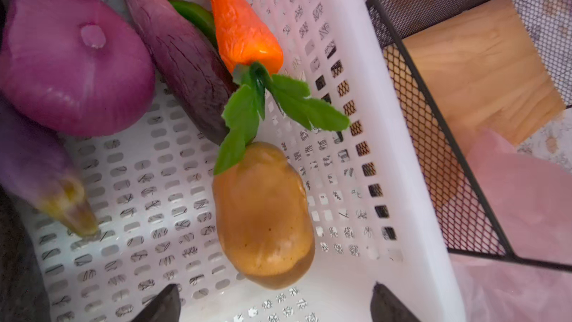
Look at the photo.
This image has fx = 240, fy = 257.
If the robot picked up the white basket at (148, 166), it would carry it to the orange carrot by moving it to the right in the frame.
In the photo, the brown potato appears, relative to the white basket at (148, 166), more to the right.
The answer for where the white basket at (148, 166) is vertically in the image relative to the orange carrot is down.
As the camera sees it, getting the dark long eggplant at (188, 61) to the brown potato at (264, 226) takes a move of 2 inches right, 4 inches down and 1 inch back.
